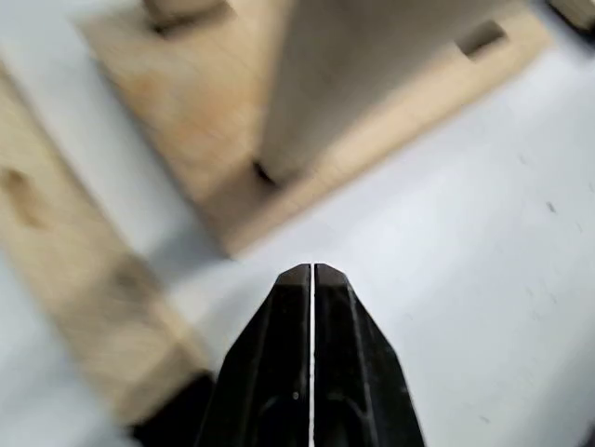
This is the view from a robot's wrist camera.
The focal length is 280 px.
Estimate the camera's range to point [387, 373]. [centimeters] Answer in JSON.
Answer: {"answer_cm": 6.1}
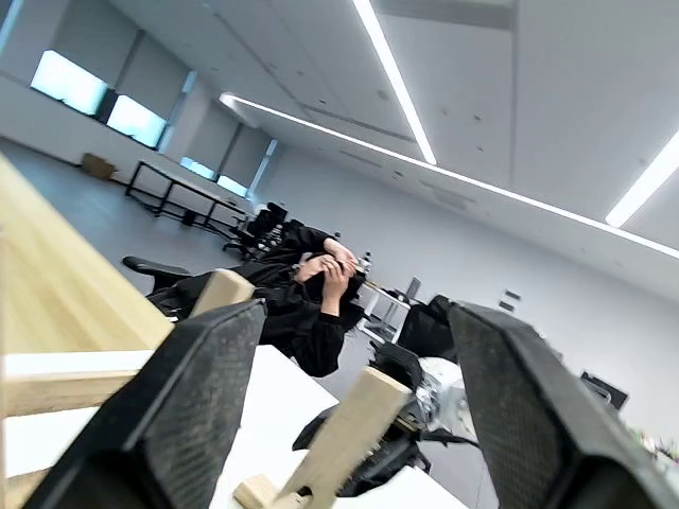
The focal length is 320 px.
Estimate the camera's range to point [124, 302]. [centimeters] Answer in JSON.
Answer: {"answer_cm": 67.2}
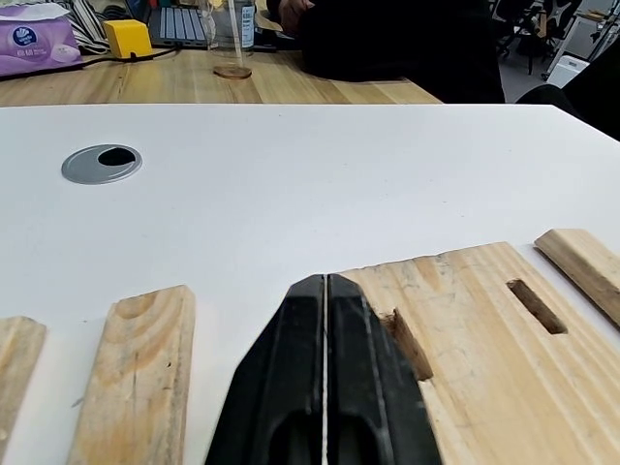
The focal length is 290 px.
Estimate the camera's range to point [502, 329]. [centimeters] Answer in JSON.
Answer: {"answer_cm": 15.5}
